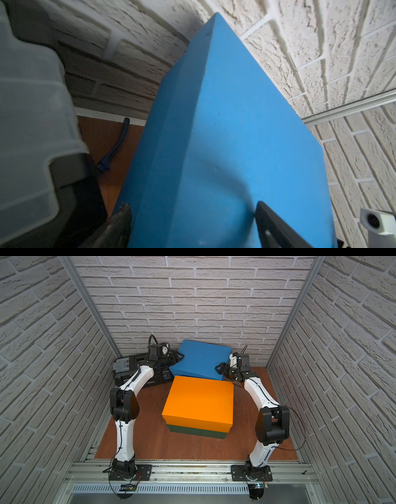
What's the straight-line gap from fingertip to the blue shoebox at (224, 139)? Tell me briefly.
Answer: Something like 1.8 inches.
